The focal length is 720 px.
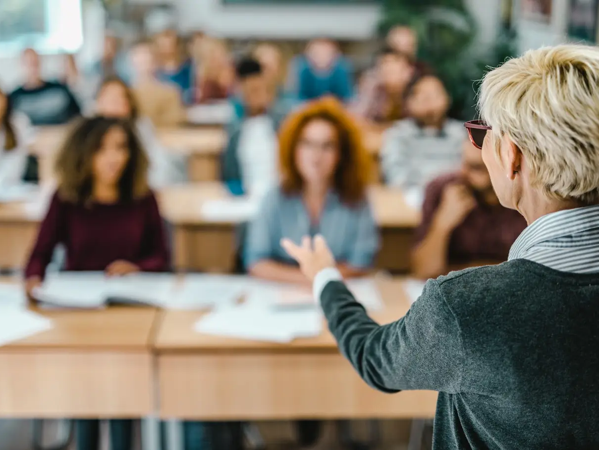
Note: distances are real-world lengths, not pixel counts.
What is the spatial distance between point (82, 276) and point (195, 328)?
67cm

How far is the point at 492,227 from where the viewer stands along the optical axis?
274 centimetres

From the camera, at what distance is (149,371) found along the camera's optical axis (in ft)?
6.57

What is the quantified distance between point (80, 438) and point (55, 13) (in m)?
7.38

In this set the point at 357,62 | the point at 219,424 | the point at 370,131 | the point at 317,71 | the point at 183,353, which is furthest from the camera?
the point at 357,62

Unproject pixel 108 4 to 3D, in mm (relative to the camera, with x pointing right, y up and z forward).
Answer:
(-2288, 2638, 8600)

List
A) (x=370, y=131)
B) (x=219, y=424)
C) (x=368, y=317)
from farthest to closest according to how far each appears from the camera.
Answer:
(x=370, y=131) > (x=219, y=424) > (x=368, y=317)

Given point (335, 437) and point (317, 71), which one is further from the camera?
point (317, 71)

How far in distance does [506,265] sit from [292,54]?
8.92 meters

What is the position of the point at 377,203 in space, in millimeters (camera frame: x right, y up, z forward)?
(393, 109, 3618)

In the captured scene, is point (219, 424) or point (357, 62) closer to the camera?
point (219, 424)

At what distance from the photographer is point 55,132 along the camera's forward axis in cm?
529

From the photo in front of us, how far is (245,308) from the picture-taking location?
2234mm

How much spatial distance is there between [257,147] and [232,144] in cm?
15

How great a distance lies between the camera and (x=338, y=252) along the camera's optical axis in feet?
8.79

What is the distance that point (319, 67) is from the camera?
7.11 meters

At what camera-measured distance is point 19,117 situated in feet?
15.4

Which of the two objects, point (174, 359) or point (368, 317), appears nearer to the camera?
point (368, 317)

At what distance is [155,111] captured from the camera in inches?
217

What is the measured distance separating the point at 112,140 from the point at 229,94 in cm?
500

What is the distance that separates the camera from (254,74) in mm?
4340

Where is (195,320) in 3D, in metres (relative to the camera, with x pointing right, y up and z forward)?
(-0.31, -0.29, 2.16)

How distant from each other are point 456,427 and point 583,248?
0.32 m
